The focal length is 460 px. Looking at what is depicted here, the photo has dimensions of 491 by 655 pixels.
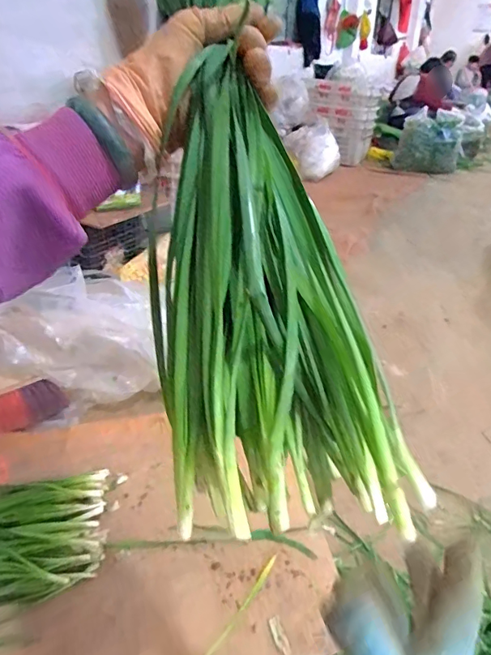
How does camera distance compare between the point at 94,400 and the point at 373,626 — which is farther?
the point at 94,400

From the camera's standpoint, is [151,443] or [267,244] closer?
[267,244]

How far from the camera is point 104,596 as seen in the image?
0.571 m

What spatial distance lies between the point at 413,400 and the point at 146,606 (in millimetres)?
1047

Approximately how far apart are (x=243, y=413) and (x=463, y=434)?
4.071 ft

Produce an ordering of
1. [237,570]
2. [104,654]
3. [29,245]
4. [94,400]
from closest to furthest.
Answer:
[29,245]
[104,654]
[237,570]
[94,400]

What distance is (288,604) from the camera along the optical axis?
1.849 ft

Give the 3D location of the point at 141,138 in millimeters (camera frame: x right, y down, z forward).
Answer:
(-67, -124, 290)

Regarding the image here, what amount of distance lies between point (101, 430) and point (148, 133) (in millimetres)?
581

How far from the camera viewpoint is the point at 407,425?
4.522 feet

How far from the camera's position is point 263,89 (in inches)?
11.76

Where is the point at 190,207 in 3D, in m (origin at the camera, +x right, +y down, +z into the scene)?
(-0.033, -0.074, 0.275)

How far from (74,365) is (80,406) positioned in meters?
0.119

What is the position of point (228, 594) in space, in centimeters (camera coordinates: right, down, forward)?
(-1.8, 30.2, 57.2)

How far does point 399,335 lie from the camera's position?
1.687 metres

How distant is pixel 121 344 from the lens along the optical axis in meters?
1.213

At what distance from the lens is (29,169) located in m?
0.262

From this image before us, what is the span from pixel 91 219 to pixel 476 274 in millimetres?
1706

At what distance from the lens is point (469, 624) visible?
0.275m

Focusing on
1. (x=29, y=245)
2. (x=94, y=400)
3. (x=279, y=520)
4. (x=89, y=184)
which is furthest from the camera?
(x=94, y=400)

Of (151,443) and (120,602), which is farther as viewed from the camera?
(151,443)

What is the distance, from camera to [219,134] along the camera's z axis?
0.870 feet

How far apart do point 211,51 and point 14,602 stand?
0.603m
